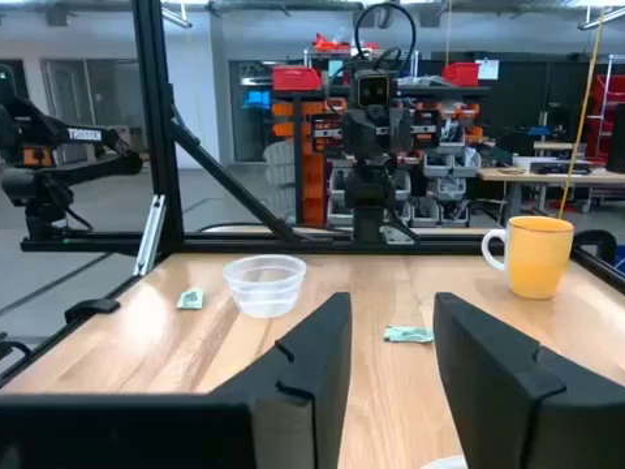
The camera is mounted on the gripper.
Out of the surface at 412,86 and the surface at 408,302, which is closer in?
the surface at 408,302
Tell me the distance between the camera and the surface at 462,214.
227.3 centimeters
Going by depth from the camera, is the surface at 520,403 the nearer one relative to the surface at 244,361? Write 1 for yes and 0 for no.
1
